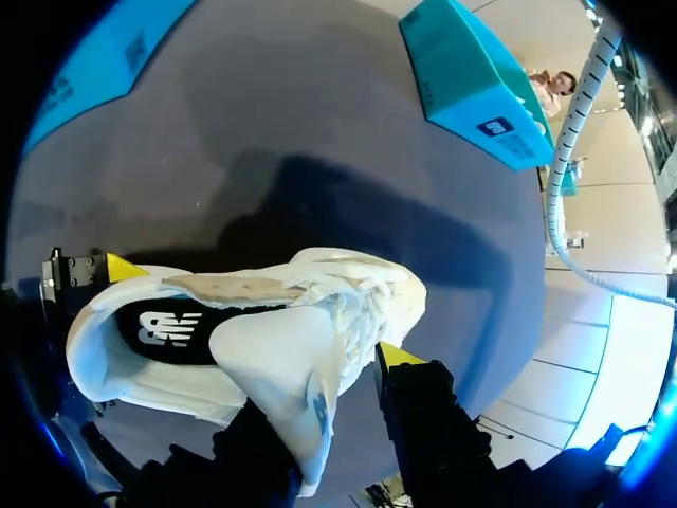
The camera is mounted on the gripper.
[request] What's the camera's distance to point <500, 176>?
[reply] 0.39 m.
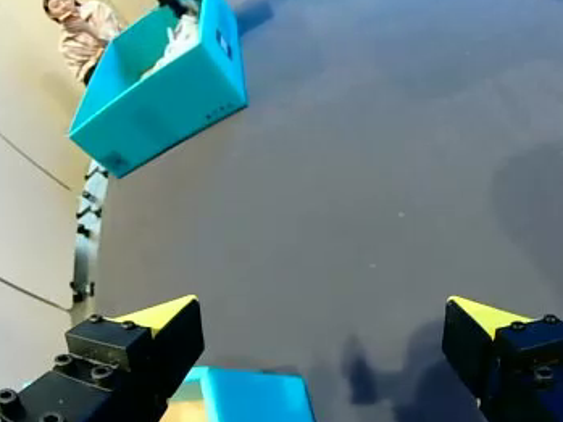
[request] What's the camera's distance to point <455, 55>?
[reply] 0.40 m.
